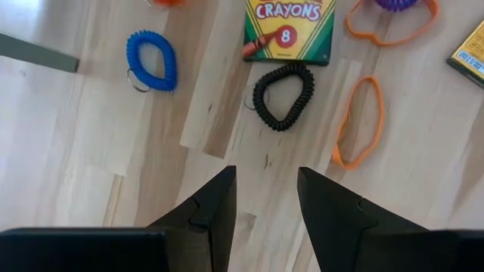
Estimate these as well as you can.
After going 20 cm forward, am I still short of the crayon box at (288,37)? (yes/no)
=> no
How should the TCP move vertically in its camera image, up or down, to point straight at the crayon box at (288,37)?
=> Move the hand up.
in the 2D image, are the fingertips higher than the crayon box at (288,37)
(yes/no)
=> No.
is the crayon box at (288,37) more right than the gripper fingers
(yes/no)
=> yes
